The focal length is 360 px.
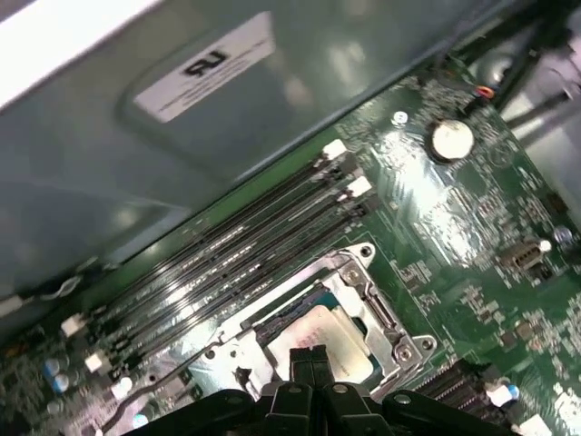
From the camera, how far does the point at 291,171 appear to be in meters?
0.18

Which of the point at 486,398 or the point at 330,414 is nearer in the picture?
the point at 330,414

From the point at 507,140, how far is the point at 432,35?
6.9 centimetres

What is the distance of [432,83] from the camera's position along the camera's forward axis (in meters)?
0.18

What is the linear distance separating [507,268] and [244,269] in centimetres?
13.3

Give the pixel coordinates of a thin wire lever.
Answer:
(168, 377)

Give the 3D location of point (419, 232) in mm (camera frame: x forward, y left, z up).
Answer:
(182, -66, -6)

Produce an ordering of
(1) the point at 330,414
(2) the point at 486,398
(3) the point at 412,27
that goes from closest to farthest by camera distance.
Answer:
(1) the point at 330,414, (3) the point at 412,27, (2) the point at 486,398

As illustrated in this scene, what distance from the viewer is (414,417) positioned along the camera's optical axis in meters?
0.09

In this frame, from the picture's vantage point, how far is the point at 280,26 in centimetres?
7.4

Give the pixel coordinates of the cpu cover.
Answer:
(378, 305)

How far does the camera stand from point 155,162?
10.0 centimetres

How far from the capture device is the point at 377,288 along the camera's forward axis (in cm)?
17.6

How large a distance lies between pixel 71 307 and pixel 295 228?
122 mm

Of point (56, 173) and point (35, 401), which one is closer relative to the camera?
point (56, 173)

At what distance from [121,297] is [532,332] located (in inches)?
8.14

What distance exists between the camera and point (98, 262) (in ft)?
0.57

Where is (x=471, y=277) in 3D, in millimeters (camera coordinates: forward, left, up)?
(181, -92, -28)

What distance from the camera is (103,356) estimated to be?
0.547ft
